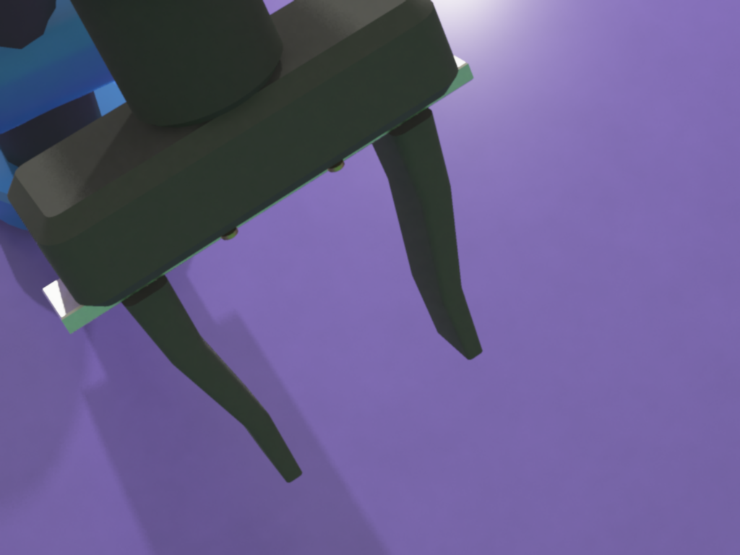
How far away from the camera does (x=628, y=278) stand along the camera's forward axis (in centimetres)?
89.8

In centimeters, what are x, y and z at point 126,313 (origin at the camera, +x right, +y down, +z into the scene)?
(-15.0, 2.2, 90.2)

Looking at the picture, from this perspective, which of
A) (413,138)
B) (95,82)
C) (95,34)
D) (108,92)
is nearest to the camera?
(95,34)

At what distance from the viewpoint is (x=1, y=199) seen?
0.915 meters

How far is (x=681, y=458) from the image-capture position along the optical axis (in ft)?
2.727

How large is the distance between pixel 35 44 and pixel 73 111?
0.068 m

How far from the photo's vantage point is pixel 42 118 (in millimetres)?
878

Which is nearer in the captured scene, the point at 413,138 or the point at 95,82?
the point at 413,138

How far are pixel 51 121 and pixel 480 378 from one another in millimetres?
300

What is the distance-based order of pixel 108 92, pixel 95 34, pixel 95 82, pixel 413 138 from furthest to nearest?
pixel 108 92, pixel 95 82, pixel 413 138, pixel 95 34

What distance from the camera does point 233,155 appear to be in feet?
1.217

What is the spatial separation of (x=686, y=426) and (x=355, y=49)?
52.1 centimetres

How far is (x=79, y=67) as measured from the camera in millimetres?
848

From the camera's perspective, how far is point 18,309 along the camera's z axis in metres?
0.907

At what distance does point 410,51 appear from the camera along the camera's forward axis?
382 millimetres

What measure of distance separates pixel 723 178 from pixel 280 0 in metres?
0.335

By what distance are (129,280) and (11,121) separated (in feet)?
1.679

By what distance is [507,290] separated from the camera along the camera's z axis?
2.945 feet

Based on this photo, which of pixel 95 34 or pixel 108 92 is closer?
pixel 95 34

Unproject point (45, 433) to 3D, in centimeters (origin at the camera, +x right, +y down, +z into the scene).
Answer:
(-19.1, 9.1, 86.0)

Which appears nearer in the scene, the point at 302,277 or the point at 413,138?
the point at 413,138

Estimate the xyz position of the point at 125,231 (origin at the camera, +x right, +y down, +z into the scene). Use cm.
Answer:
(-6.1, -1.1, 36.6)

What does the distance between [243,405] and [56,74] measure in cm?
47.4
